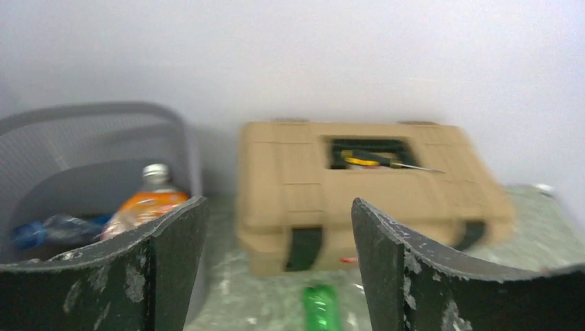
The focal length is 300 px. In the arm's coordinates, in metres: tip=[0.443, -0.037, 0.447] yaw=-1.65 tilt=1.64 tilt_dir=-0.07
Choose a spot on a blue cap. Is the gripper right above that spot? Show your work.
Blue cap: pixel (27, 234)
Spot straight below the gripper: (258, 327)
Error right in the picture: about -0.302 m
Error up in the picture: about 0.101 m
Picture right, in the arm's axes = (cos(yaw), sin(yaw)) = (cos(-1.65), sin(-1.65)) = (-0.079, -0.997)
Picture up, in the arm's axes = (-sin(yaw), cos(yaw)) = (0.997, -0.079)
Move = error right * picture right + error up * picture up = -0.302 * (-0.079, -0.997) + 0.101 * (0.997, -0.079) = (0.125, 0.293) m
Goal = tip + move = (0.443, -0.037) + (0.125, 0.293) = (0.568, 0.256) m
Distance to move = sqrt(0.125^2 + 0.293^2) = 0.319 m
Lined up (within 0.02 m)? 0.319 >= 0.02, so no
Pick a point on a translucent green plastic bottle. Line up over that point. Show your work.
Translucent green plastic bottle: pixel (319, 296)
Spot straight below the gripper: (258, 327)
Error right in the picture: about 0.101 m
Error up in the picture: about 0.089 m
Picture right, in the arm's axes = (cos(yaw), sin(yaw)) = (cos(-1.65), sin(-1.65)) = (-0.079, -0.997)
Picture up, in the arm's axes = (-sin(yaw), cos(yaw)) = (0.997, -0.079)
Move = error right * picture right + error up * picture up = 0.101 * (-0.079, -0.997) + 0.089 * (0.997, -0.079) = (0.081, -0.108) m
Goal = tip + move = (0.443, -0.037) + (0.081, -0.108) = (0.524, -0.145) m
Distance to move = sqrt(0.081^2 + (-0.108)^2) = 0.135 m
Already lined up (within 0.02 m)? 0.135 >= 0.02, so no
